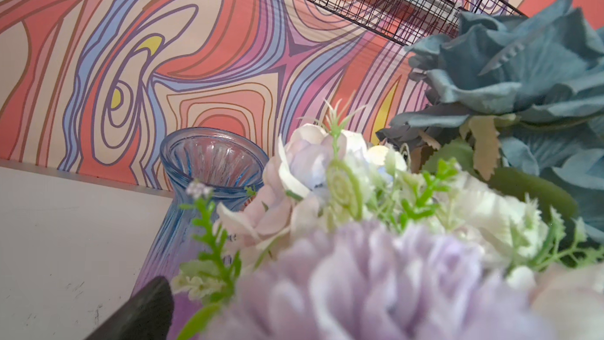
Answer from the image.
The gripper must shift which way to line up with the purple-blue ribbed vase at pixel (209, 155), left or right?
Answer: For the purple-blue ribbed vase at pixel (209, 155), it's left.
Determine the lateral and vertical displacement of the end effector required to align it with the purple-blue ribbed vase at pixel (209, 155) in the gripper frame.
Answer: The alignment correction needed for the purple-blue ribbed vase at pixel (209, 155) in the gripper frame is 101 mm to the left and 72 mm down.
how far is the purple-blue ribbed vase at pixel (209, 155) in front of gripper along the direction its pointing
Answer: Something like 199 mm.
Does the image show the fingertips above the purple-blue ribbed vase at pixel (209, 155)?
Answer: No.
